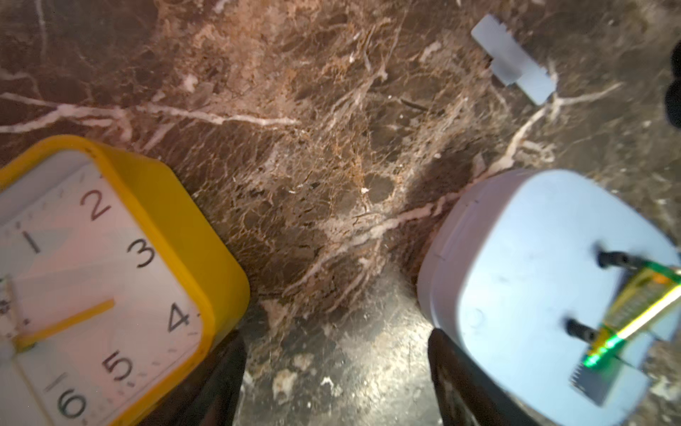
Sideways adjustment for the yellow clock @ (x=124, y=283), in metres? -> left: 0.08
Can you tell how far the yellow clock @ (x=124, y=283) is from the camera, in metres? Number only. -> 0.10
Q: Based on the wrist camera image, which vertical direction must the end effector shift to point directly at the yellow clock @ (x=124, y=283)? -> up
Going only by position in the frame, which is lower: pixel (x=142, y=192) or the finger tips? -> the finger tips
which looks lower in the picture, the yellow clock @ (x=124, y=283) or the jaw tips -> the jaw tips
